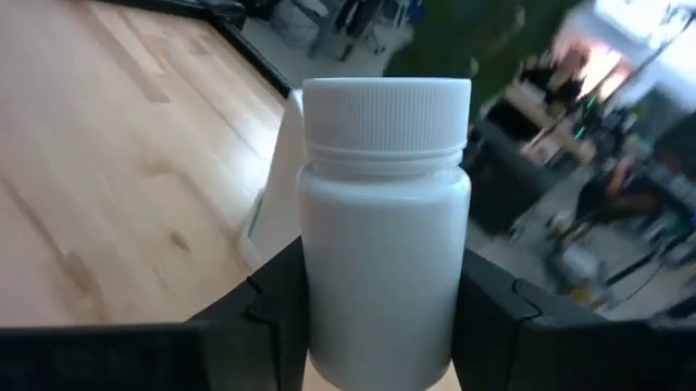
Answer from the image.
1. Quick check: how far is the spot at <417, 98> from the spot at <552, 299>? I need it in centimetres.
That's roughly 4.6 cm.
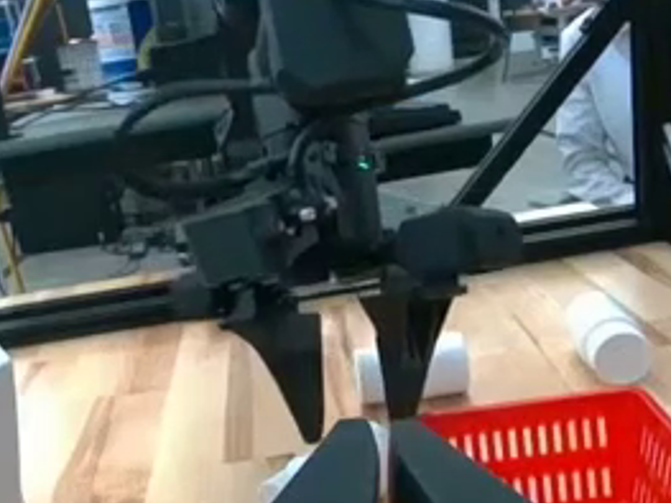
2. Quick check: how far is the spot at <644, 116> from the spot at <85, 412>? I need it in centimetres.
That's roughly 53.5 cm.
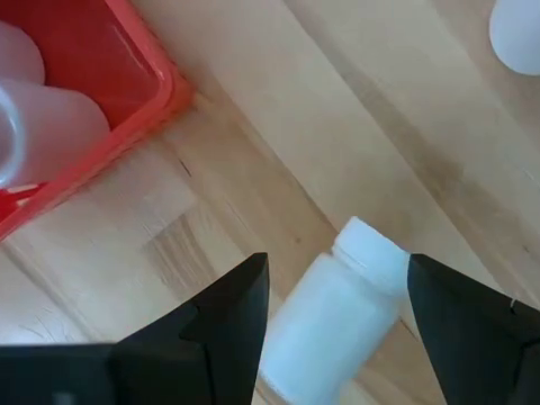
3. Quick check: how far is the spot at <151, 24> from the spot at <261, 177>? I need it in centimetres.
That's roughly 8.8 cm.
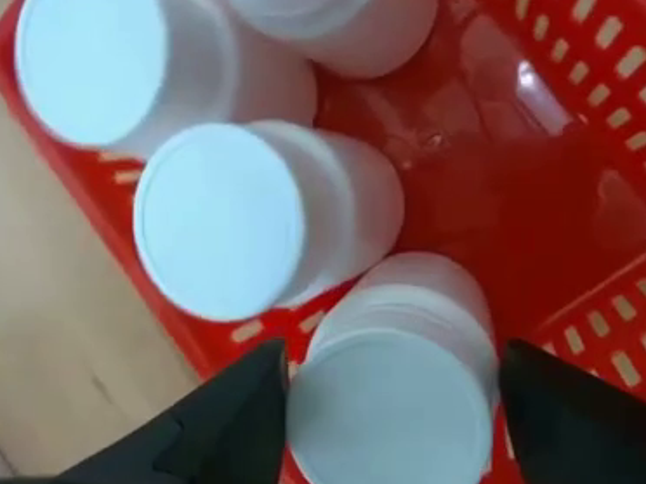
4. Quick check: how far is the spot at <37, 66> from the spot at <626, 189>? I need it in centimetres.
That's roughly 14.0 cm.
